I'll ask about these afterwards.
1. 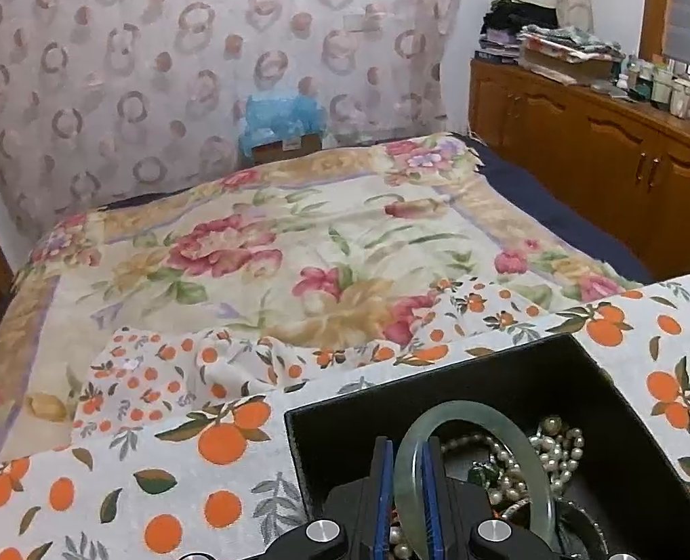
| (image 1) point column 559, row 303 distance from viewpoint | 65.3 cm. |
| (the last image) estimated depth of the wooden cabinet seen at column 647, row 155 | 107.3 cm. |
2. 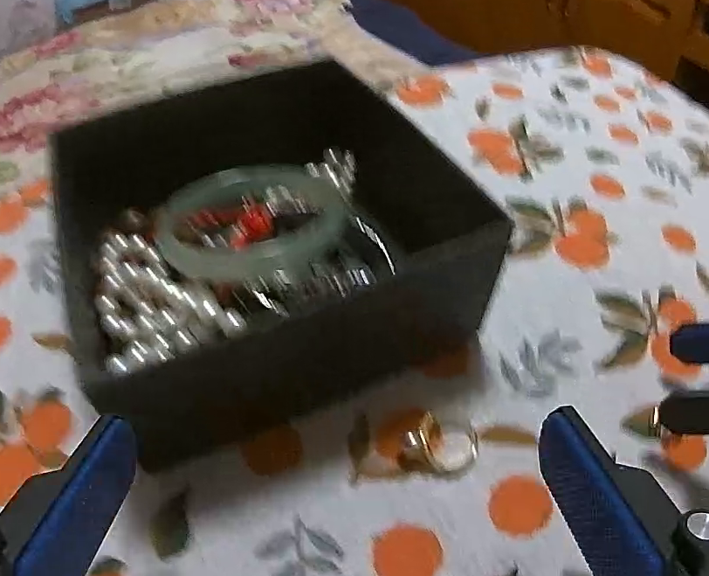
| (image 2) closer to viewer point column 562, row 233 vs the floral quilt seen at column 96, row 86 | Point column 562, row 233. |
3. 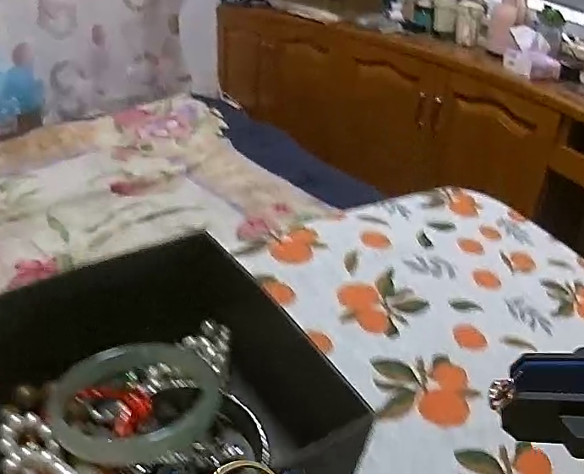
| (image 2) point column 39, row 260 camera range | 21.1 cm. |
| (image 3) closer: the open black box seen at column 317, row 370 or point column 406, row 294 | The open black box seen at column 317, row 370. |
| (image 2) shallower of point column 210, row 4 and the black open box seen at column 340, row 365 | The black open box seen at column 340, row 365. |
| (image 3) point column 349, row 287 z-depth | 30.9 cm. |
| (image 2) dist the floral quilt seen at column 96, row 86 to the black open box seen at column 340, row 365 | 99.4 cm. |
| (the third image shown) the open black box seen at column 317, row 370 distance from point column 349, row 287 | 13.1 cm. |
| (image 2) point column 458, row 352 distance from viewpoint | 19.1 cm. |
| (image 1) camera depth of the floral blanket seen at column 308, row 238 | 91.0 cm. |
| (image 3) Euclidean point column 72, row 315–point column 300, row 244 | 16.4 cm. |
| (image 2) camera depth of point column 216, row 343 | 12.3 cm. |
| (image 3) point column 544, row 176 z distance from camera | 121.7 cm. |
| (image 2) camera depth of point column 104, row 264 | 18.3 cm. |
